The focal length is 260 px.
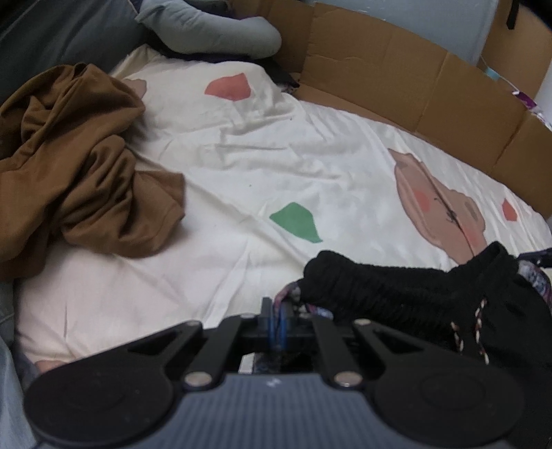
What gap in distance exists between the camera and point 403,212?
0.870 feet

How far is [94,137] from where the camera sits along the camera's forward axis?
17.8cm

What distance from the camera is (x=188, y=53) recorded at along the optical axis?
0.309 meters

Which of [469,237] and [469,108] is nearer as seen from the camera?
[469,237]

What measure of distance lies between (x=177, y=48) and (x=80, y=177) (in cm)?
28.2

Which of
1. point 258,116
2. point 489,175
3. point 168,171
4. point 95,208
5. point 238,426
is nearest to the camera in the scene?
point 238,426

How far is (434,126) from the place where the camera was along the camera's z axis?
1.370ft

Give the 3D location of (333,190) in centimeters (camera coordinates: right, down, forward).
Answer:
(6.4, -5.9, 27.0)

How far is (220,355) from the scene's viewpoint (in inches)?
2.83

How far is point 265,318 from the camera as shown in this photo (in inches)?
4.33

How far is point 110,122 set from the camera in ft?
0.644

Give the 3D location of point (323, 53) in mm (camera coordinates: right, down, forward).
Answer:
(99, -390, 409)

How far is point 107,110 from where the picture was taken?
0.205m

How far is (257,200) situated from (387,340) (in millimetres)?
188

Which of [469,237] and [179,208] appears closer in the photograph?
[179,208]

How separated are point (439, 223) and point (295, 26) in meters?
0.463

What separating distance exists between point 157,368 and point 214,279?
13.3 cm

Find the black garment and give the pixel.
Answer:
(397, 294)
